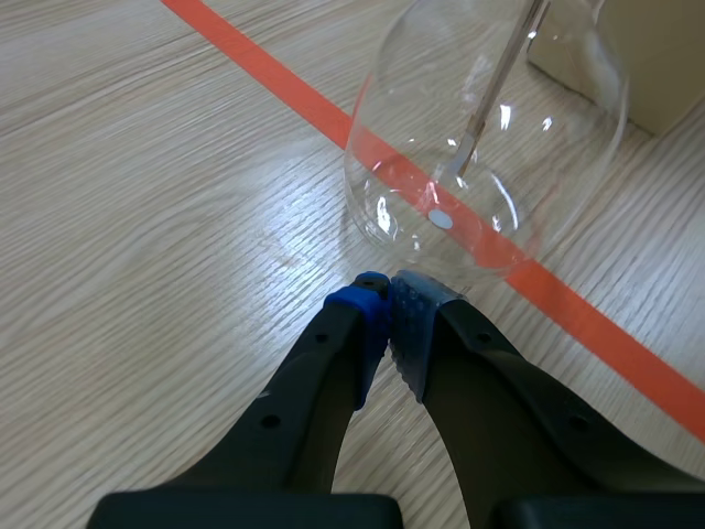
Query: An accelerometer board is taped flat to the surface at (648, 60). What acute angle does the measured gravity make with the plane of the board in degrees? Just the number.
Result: 0
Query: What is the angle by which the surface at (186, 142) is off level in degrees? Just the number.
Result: 0
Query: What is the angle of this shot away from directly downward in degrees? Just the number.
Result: 31
